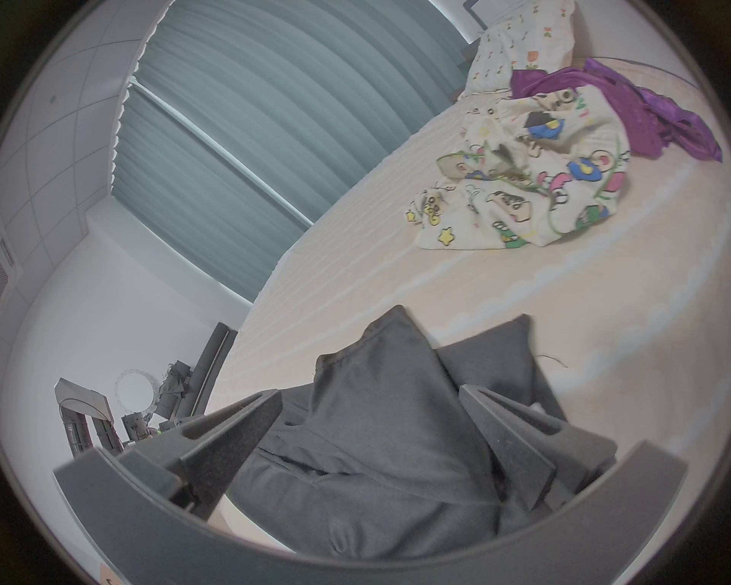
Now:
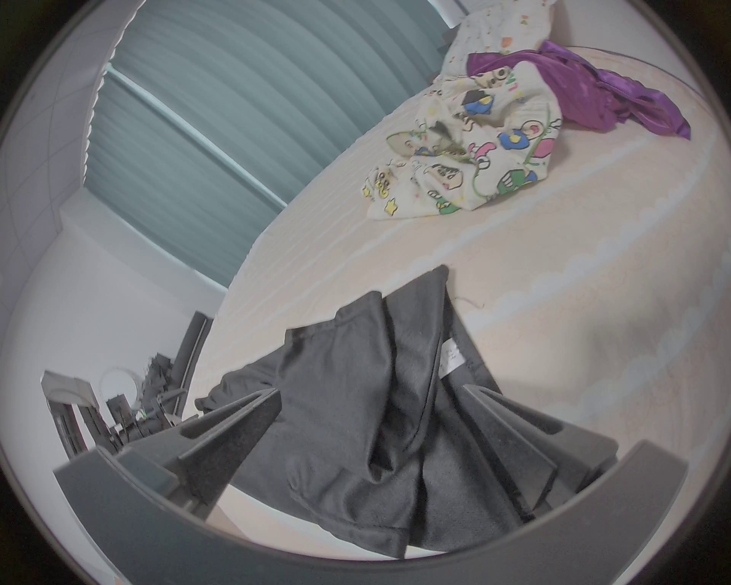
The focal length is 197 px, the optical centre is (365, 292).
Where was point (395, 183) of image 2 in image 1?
[446, 209]
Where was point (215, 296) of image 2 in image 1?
[239, 310]
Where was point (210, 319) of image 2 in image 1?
[233, 331]
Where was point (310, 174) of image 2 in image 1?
[336, 193]
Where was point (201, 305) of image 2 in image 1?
[224, 317]
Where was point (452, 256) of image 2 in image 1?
[528, 302]
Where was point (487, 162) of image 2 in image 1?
[565, 196]
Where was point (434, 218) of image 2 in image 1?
[499, 252]
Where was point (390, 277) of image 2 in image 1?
[453, 319]
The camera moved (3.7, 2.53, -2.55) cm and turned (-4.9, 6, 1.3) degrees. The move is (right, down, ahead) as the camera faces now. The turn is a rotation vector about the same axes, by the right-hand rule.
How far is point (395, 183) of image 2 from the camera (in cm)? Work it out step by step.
Match in image 1: (446, 209)
Lens distortion: too large to triangulate
Depth ≈ 25.1 cm
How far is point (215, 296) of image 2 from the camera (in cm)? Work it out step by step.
Match in image 1: (239, 310)
Lens distortion: too large to triangulate
Depth ≈ 213.6 cm
